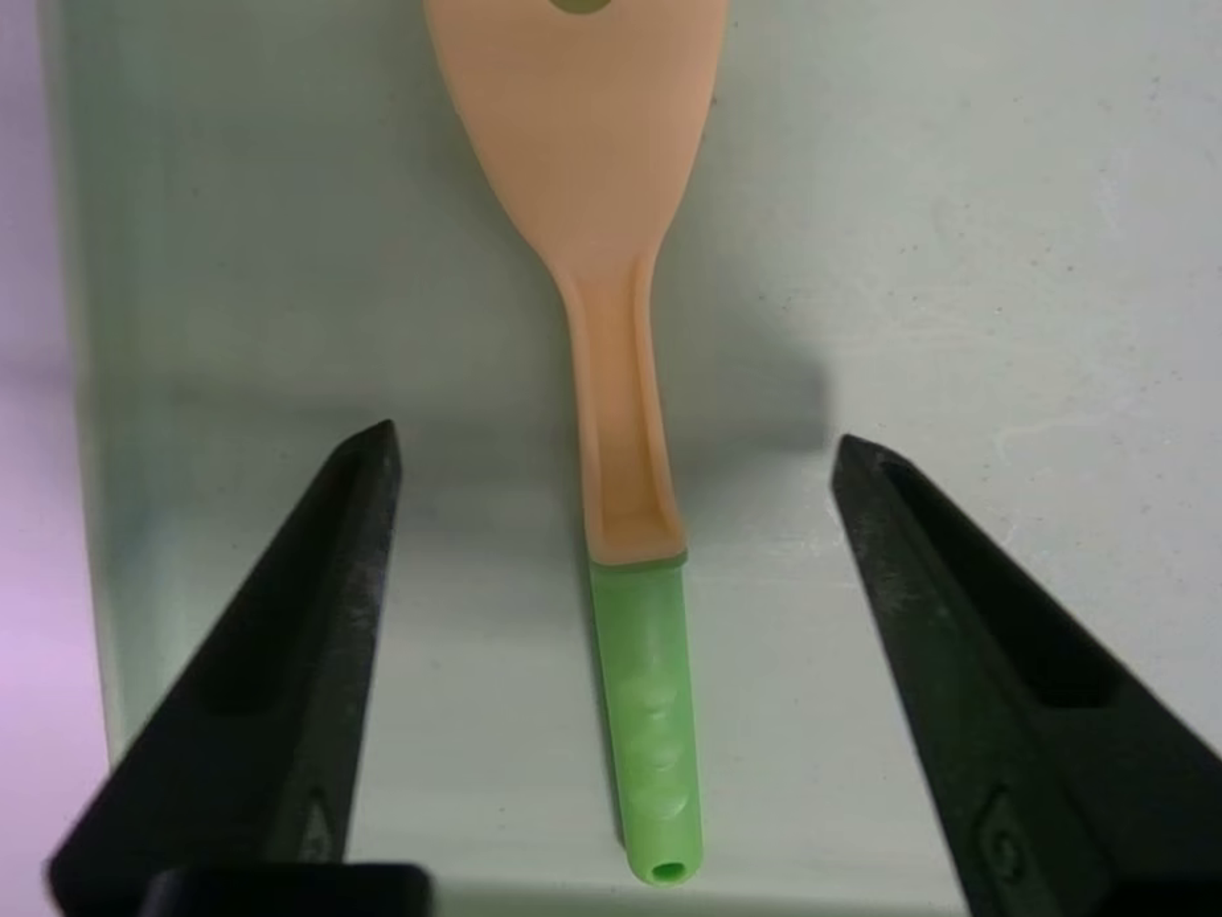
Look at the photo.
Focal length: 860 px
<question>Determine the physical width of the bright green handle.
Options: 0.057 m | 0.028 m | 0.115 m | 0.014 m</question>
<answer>0.014 m</answer>
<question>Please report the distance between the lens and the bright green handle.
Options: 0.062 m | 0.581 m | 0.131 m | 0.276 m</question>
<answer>0.131 m</answer>
